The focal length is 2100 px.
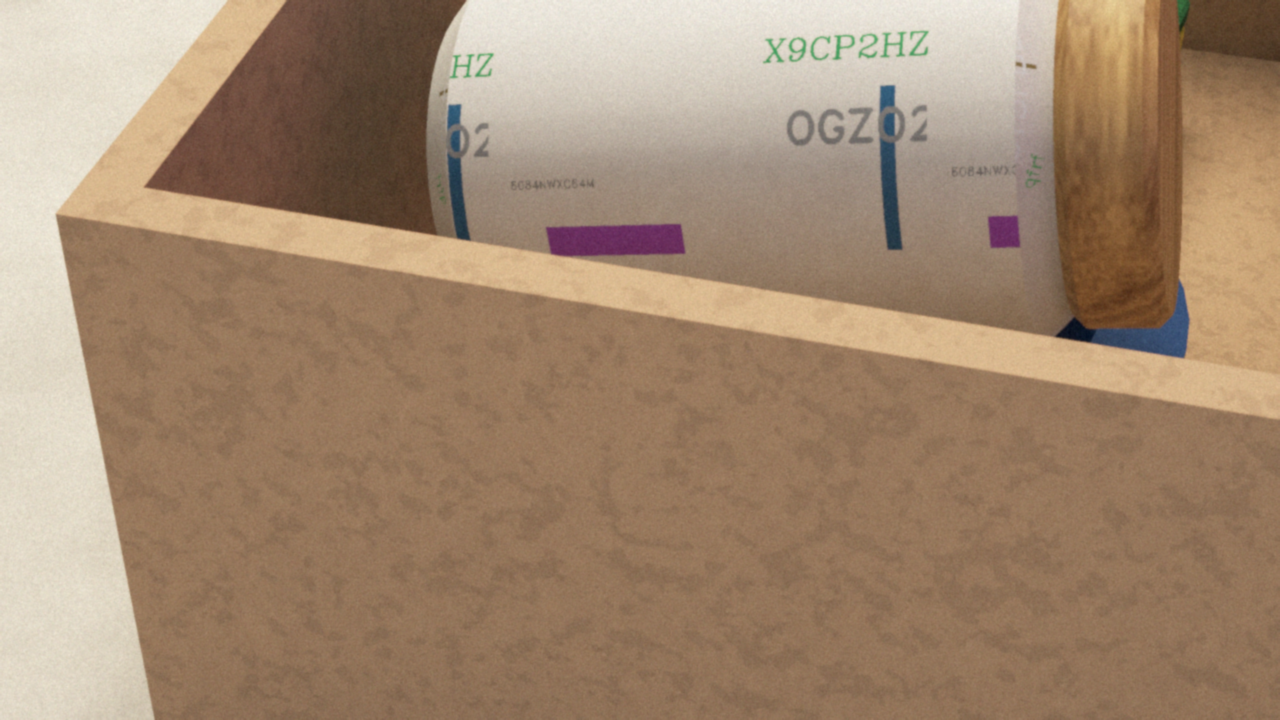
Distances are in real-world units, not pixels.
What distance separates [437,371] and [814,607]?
63mm

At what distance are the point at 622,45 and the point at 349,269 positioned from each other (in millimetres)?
72

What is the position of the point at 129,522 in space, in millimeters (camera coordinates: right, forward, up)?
(-78, 322, -25)

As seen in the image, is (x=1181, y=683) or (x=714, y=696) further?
(x=714, y=696)

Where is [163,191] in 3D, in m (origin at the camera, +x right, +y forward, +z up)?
(-0.066, 0.290, 0.023)

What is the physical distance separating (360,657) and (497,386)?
2.57 inches

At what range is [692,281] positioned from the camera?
0.907ft

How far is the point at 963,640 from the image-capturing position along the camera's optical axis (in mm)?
294

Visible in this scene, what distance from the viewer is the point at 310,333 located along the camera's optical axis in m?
0.288

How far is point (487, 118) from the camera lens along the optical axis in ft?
1.093

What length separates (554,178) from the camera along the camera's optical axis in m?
0.330

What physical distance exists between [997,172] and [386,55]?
12.7 centimetres

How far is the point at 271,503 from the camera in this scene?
31.1cm

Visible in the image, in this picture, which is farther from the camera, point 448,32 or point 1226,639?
point 448,32

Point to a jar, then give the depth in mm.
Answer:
(829, 148), 316 mm

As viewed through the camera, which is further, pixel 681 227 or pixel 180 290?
pixel 681 227

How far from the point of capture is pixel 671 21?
12.95 inches

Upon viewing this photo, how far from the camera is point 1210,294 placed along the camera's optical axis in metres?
0.469
